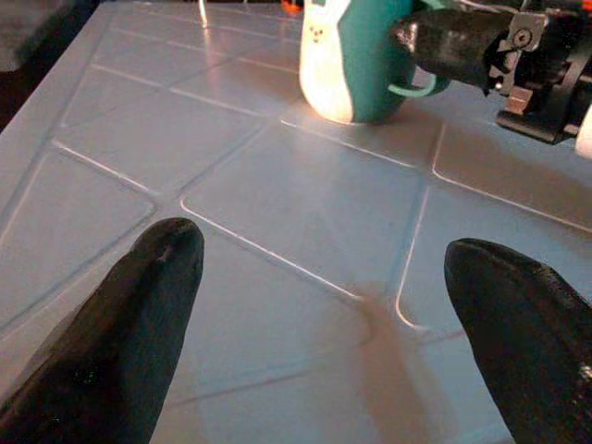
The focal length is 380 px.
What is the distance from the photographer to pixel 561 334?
0.061m

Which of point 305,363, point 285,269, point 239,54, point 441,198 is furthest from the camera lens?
point 239,54

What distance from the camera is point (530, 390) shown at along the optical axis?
6.7 cm

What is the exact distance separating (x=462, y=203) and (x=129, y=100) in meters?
0.230

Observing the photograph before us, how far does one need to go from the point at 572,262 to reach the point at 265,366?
136mm

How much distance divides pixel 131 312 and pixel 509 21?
0.172 m

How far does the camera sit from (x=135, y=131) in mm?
227

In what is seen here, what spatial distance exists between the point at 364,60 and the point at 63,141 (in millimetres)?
180

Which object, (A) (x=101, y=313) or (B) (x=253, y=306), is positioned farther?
(B) (x=253, y=306)

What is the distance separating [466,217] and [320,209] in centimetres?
7.0

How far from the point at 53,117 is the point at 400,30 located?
21.7 cm

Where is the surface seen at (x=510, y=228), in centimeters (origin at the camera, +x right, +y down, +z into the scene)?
(9.8, 0.3, 17.3)

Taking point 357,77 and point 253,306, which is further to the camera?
point 357,77

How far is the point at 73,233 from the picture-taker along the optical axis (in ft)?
0.498

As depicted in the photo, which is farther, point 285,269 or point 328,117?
point 328,117

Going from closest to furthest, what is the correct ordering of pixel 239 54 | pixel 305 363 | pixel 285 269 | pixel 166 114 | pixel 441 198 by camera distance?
1. pixel 305 363
2. pixel 285 269
3. pixel 441 198
4. pixel 166 114
5. pixel 239 54

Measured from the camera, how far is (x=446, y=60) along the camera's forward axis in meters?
0.172

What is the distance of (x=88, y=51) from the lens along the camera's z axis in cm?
35.2

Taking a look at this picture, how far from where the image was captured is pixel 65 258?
14.1 centimetres

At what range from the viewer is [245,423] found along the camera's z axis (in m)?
0.099

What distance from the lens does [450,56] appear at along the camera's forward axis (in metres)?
0.169

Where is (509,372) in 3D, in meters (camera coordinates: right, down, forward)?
(0.041, 0.029, 0.073)

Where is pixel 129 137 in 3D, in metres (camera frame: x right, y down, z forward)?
(-0.100, -0.050, 0.220)
